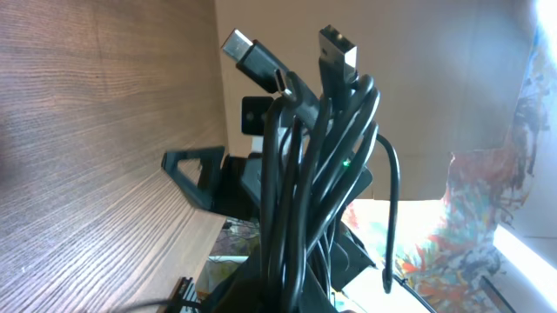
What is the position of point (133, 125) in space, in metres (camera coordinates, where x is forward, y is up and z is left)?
(0.374, 0.042, 0.194)

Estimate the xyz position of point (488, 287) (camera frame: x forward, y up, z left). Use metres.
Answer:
(2.829, -1.320, -2.126)

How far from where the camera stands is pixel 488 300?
285.3cm

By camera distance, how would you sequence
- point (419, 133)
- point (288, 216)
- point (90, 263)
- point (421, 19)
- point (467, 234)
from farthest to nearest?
point (467, 234) → point (419, 133) → point (421, 19) → point (90, 263) → point (288, 216)

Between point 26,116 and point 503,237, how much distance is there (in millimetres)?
3347

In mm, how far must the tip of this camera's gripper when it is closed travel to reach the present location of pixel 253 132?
210

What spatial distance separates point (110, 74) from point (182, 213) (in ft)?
0.924

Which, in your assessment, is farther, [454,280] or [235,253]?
[454,280]

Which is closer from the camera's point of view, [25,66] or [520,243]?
[25,66]

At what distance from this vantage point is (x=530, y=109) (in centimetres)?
226.1

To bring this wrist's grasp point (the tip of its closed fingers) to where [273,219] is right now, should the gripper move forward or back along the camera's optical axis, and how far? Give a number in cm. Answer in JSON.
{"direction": "back", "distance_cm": 1.8}

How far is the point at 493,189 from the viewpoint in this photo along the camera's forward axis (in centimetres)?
251.4

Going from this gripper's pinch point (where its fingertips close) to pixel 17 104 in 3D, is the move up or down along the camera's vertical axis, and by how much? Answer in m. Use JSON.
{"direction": "up", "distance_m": 0.076}

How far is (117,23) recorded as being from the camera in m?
0.341

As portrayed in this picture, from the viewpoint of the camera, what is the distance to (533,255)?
7.489 feet

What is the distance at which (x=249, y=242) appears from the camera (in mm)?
2640

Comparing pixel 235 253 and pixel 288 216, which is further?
pixel 235 253

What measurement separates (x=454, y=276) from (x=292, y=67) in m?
3.054

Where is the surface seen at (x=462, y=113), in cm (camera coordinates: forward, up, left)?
(77.5, 12.2, -50.8)

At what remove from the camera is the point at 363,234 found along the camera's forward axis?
2.692 meters

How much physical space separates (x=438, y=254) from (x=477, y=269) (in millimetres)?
428

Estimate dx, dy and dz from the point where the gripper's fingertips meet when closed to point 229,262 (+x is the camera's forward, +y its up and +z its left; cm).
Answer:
(236.9, -88.4, 43.4)

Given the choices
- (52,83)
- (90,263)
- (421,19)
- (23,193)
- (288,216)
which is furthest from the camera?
(421,19)

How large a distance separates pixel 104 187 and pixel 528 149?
3104 mm

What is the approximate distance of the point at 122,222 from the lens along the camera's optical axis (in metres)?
0.352

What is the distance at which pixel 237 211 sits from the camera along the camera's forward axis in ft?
0.889

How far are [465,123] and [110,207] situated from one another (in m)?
0.866
